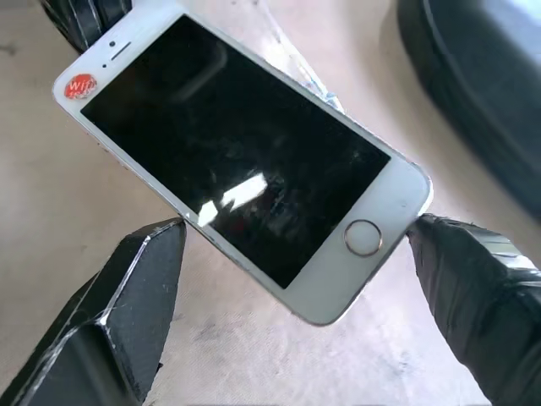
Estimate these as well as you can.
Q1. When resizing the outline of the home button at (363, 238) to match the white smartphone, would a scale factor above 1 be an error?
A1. no

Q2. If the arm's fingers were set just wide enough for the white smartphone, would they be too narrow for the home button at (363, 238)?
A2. no

